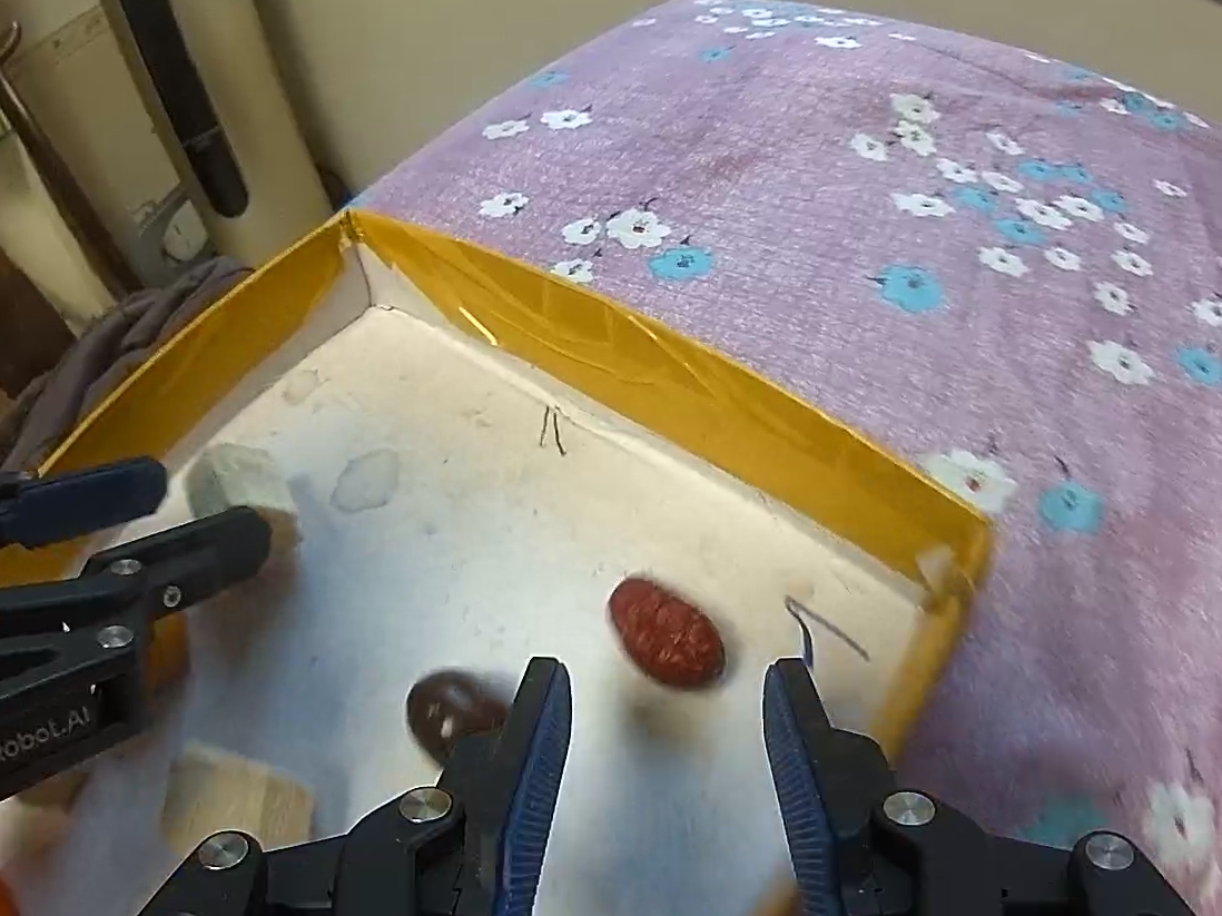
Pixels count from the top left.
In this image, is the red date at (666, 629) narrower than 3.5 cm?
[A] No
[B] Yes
B

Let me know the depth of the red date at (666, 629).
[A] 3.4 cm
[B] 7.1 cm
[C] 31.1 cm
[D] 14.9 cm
D

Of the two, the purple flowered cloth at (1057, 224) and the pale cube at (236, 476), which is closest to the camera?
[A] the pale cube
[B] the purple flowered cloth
A

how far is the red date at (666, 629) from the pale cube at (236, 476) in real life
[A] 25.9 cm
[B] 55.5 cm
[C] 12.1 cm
C

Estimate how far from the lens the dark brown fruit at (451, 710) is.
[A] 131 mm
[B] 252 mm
A

